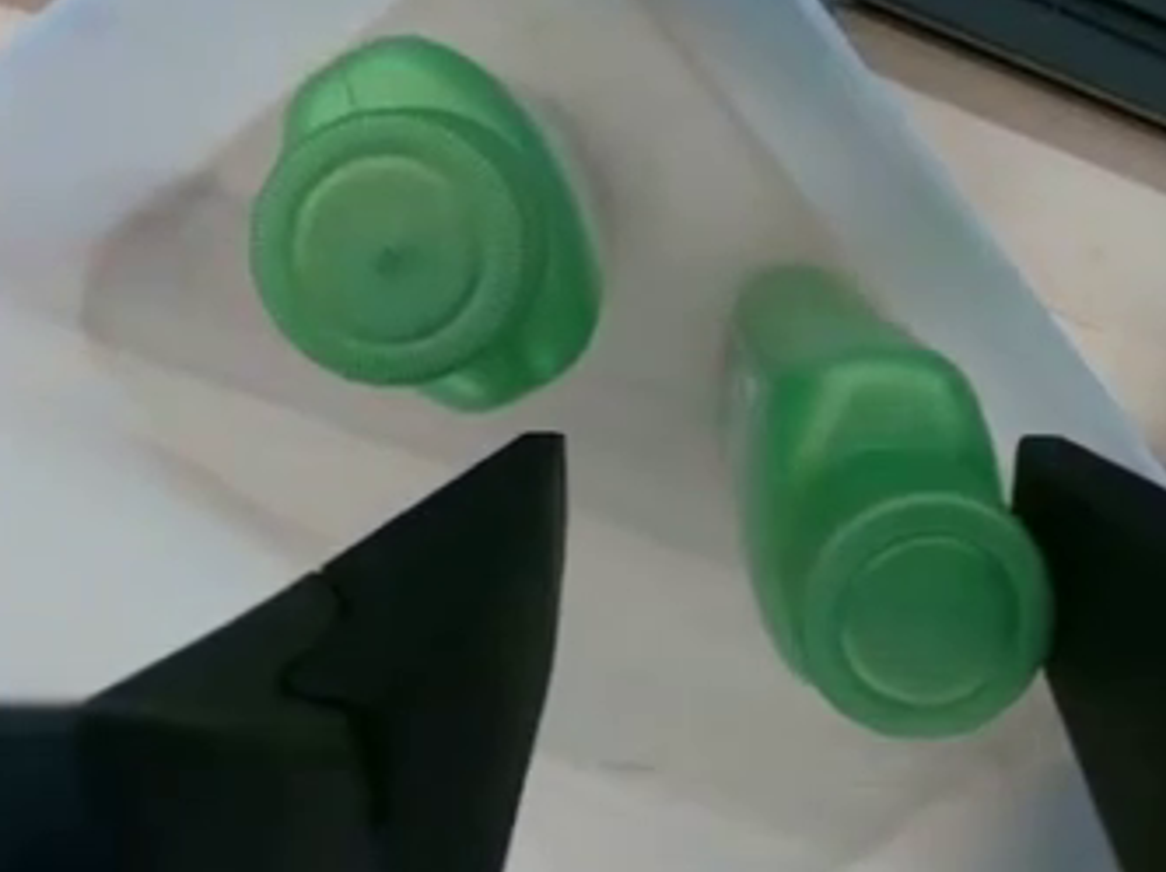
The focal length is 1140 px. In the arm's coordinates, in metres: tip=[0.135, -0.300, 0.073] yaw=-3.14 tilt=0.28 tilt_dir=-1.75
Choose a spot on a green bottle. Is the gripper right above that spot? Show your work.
Green bottle: pixel (421, 246)
Where the gripper would land: (798, 479)
Gap right in the image ≈ -0.032 m
Gap up in the image ≈ 0.023 m
Image right, in the arm's axes = (cos(yaw), sin(yaw)) = (cos(-3.14), sin(-3.14)) = (-1.000, -0.002)
Image up, in the arm's axes = (-sin(yaw), cos(yaw)) = (0.002, -1.000)
Move = gap right × image right + gap up × image up = -0.032 × (-1.000, -0.002) + 0.023 × (0.002, -1.000) = (0.032, -0.023) m
Target = tip + move = (0.135, -0.300) + (0.032, -0.023) = (0.167, -0.323) m
Distance to move = √(0.032² + (-0.023)²) = 0.039 m
Lined up (within 0.02 m)? 0.039 ≥ 0.02, so no
